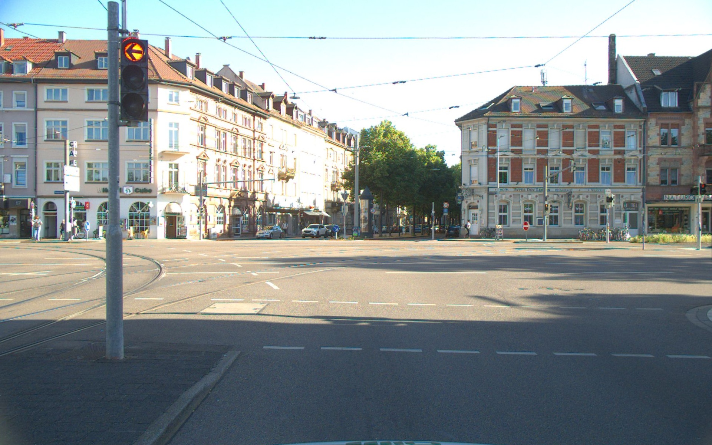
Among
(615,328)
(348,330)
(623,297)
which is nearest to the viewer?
(348,330)

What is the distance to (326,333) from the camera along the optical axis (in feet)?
26.0

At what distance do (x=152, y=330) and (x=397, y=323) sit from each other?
133 inches

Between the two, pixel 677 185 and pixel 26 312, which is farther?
pixel 677 185

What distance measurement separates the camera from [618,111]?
58.4 m

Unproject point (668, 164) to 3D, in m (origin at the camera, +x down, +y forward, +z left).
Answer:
(-5.06, 58.23, -29.86)

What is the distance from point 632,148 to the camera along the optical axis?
58297 mm

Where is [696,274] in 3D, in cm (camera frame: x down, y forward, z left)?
(151, 1718, -962)

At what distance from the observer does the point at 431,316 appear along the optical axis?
943cm

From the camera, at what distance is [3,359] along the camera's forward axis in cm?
609

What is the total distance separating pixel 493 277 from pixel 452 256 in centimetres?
824

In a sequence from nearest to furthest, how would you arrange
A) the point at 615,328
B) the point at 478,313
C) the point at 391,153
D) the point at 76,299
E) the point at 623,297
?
1. the point at 615,328
2. the point at 478,313
3. the point at 76,299
4. the point at 623,297
5. the point at 391,153

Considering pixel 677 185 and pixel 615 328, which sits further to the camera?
pixel 677 185

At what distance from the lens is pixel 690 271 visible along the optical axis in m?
17.9

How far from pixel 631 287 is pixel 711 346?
643cm

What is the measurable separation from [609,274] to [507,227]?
41.7 meters

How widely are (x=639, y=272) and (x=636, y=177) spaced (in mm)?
44975

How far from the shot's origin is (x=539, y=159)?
58.0 m

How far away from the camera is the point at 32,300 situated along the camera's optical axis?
1059 cm

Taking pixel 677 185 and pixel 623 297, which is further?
pixel 677 185

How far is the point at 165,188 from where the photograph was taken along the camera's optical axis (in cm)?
5729

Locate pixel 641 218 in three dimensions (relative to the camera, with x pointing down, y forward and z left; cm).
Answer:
(-5, 5814, -2714)

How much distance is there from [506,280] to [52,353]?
435 inches
